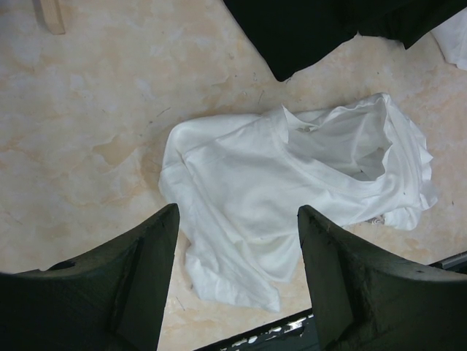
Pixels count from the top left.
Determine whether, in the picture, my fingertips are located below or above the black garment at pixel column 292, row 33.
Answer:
below
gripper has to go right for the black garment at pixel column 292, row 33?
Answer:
yes
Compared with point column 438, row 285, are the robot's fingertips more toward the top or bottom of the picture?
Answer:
top
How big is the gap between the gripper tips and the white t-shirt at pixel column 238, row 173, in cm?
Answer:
14.8cm
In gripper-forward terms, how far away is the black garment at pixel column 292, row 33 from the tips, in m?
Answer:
0.292m
